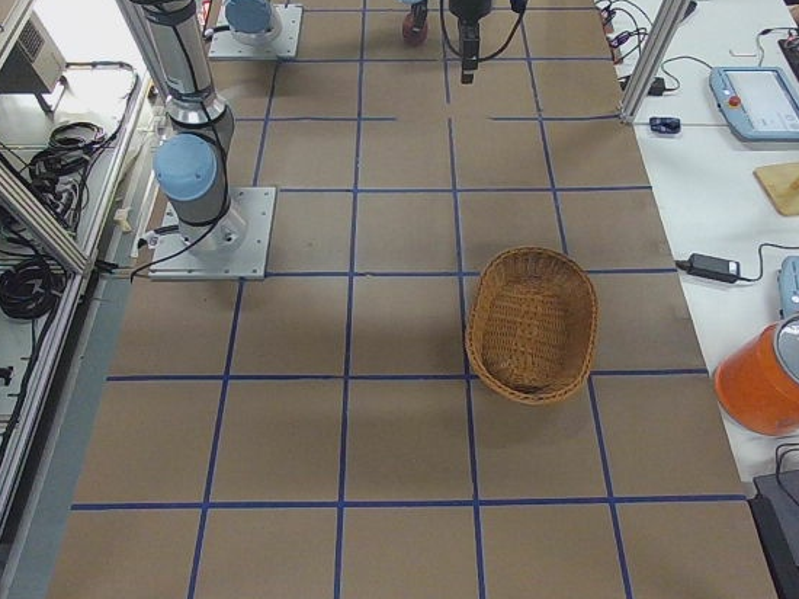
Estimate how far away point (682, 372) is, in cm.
106.0
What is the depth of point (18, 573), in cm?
162.8
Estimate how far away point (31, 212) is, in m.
1.71
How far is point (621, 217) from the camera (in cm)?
125.9
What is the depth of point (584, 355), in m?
1.02
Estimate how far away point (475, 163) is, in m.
1.35
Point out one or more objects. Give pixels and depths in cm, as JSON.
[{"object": "black power adapter", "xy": [702, 266], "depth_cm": 125.4}]
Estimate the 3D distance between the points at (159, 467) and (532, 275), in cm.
82.7
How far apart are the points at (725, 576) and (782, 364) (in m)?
0.37
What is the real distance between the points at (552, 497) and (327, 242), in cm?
70.8
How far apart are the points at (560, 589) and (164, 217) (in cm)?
111.1
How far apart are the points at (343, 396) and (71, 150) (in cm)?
194.6
